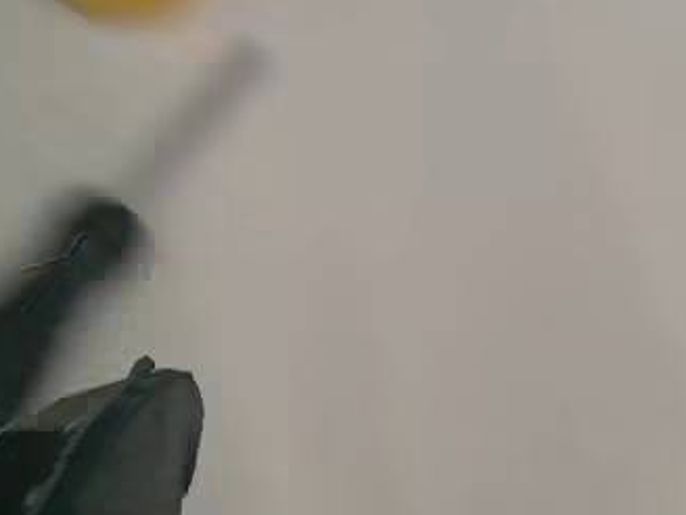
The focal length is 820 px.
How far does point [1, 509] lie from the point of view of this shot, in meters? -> approx. 0.063 meters
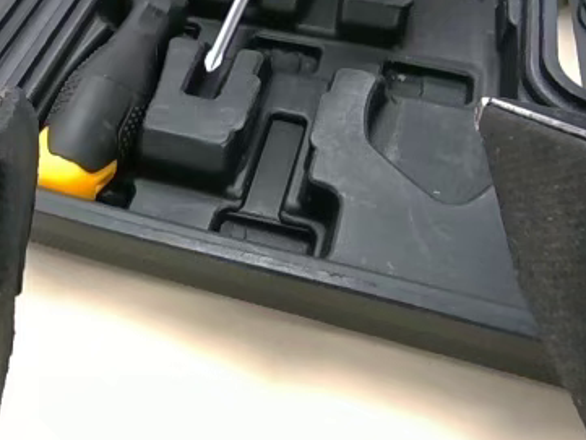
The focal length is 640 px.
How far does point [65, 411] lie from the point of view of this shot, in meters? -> approx. 0.157 meters
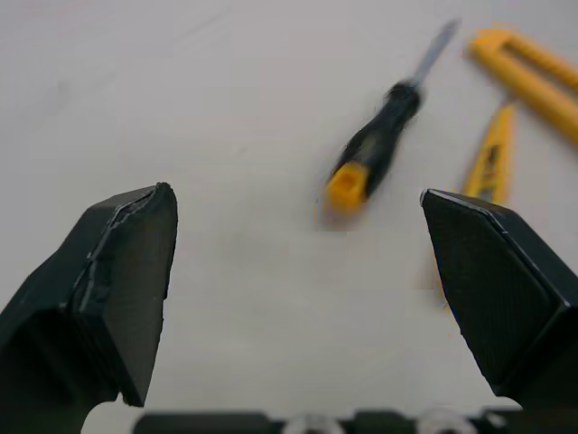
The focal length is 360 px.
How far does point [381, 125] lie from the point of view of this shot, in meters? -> approx. 0.207 meters
